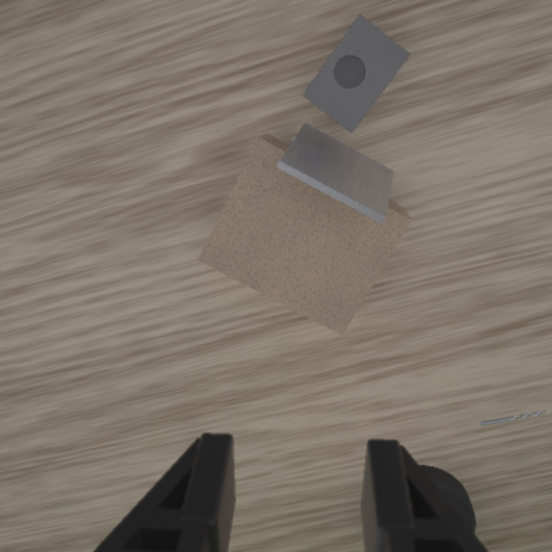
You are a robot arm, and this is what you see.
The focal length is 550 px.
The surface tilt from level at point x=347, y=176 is 72 deg.
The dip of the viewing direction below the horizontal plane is 71 deg.
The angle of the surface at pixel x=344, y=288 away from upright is 90 deg.
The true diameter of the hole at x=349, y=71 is 2 centimetres.
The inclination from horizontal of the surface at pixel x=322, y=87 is 0 deg.
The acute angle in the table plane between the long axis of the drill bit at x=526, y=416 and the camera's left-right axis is 15 deg.
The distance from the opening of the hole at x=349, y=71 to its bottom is 1 centimetre.
